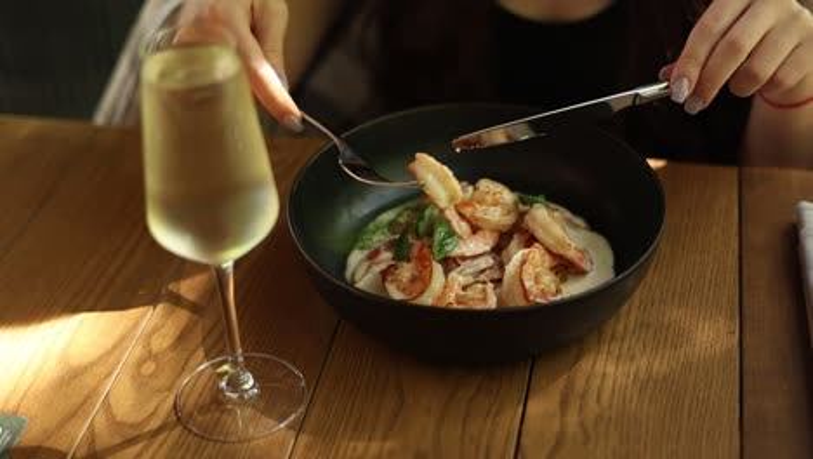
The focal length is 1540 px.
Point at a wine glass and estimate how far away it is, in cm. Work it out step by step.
Location: (214, 214)
Edges: (186, 26), (245, 437)
Size in the image = sqrt((245 - 186)^2 + (437 - 26)^2) = 415 px
Real size: about 19.7 cm
Depth = focal length * real size / size in the image = 1540 * 19.7 / 415 = 73.1 cm
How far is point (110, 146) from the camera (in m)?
1.053
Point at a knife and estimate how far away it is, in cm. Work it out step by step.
Location: (560, 119)
Edges: (454, 146), (667, 89)
Size in the image = sqrt((667 - 454)^2 + (146 - 89)^2) = 220 px
Real size: about 13.1 cm
Depth = focal length * real size / size in the image = 1540 * 13.1 / 220 = 91.7 cm
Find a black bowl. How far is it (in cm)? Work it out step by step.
Location: (518, 167)
Edges: (292, 230), (660, 223)
Size in the image = sqrt((660 - 292)^2 + (230 - 223)^2) = 368 px
Real size: about 22.3 cm
Depth = focal length * real size / size in the image = 1540 * 22.3 / 368 = 93.3 cm
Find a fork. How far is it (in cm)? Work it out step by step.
Location: (356, 160)
Edges: (299, 112), (412, 186)
Size in the image = sqrt((412 - 299)^2 + (186 - 112)^2) = 135 px
Real size: about 8.3 cm
Depth = focal length * real size / size in the image = 1540 * 8.3 / 135 = 94.7 cm
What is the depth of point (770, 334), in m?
0.849
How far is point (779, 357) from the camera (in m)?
0.833
